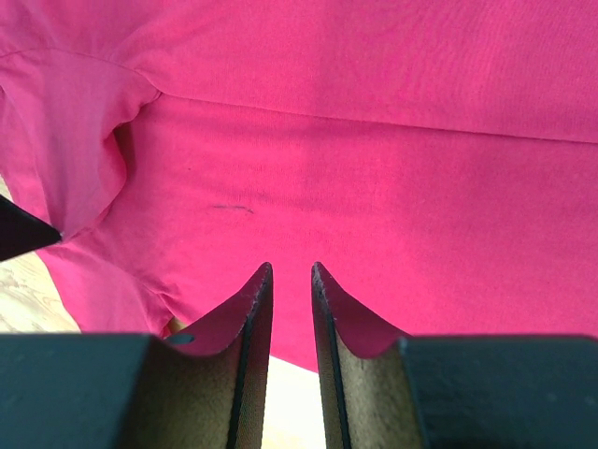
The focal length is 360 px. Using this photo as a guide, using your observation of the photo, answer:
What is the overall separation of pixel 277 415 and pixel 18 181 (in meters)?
0.365

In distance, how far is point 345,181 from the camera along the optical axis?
224mm

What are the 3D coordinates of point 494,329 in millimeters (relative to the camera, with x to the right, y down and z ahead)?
(116, 62, 208)

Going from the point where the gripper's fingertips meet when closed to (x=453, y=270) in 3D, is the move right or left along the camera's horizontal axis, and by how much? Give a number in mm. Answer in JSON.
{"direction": "right", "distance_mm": 93}

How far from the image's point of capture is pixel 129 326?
371 millimetres

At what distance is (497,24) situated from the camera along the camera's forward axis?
0.168 meters

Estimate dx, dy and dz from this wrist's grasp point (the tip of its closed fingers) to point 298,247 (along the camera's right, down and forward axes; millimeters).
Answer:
(4, -3, 104)

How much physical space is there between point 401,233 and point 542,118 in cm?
9.1

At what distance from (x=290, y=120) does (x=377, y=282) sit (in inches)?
4.65

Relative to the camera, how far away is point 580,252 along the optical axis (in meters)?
0.179

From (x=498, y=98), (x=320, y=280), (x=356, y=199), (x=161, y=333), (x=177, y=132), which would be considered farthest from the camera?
(x=161, y=333)

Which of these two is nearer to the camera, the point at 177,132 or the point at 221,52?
the point at 221,52

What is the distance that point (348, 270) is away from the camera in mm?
240

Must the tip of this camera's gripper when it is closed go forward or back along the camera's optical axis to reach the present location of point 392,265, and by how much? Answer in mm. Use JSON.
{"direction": "forward", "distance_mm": 76}

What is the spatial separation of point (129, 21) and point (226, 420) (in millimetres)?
288

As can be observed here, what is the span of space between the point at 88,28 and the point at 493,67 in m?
0.290

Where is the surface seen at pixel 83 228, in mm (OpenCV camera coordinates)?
(-199, 5, 338)

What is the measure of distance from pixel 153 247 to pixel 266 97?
0.565 feet

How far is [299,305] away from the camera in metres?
0.266

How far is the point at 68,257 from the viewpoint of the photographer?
38.1cm

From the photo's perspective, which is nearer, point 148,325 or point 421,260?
point 421,260

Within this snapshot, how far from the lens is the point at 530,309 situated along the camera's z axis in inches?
7.75

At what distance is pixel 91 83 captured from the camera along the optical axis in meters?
0.297

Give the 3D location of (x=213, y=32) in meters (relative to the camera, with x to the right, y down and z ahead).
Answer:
(-0.052, -0.123, 0.232)

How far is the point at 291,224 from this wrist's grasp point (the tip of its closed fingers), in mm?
103

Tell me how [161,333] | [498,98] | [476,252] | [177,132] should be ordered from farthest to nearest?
[161,333]
[177,132]
[476,252]
[498,98]

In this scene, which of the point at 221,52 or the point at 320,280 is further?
the point at 221,52
